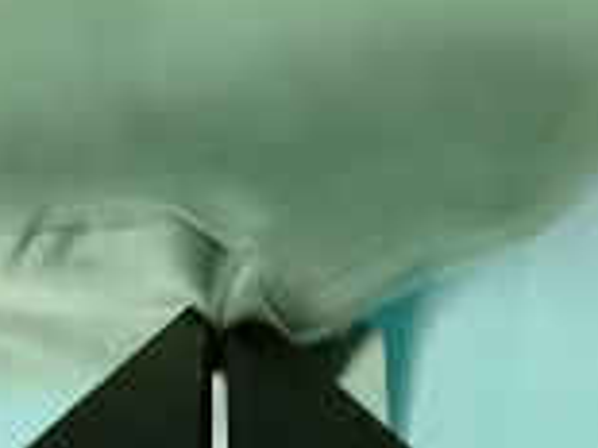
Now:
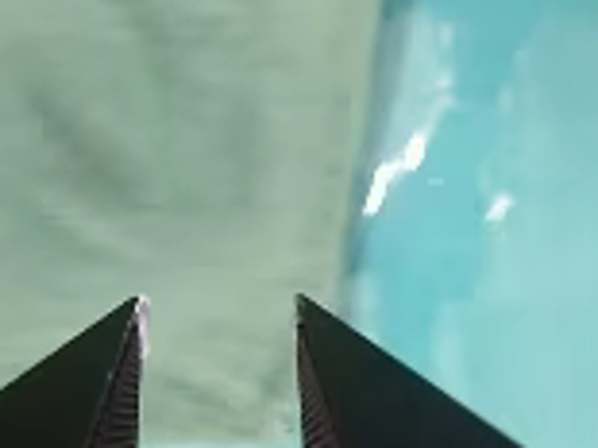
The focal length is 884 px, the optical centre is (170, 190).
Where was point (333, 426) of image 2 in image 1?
on the gripper
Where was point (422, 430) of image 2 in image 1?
on the gripper
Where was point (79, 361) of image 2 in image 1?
on the gripper
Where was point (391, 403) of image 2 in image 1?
on the gripper
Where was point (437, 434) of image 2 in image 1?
on the gripper
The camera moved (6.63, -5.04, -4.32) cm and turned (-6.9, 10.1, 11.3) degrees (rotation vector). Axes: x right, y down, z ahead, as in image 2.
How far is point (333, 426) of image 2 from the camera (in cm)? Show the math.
Same point in image 1: it moves with the camera, so can't triangulate
Depth ~ 14.1 cm
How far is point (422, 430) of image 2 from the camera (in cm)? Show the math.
Same point in image 1: it moves with the camera, so can't triangulate
Depth ~ 11.5 cm
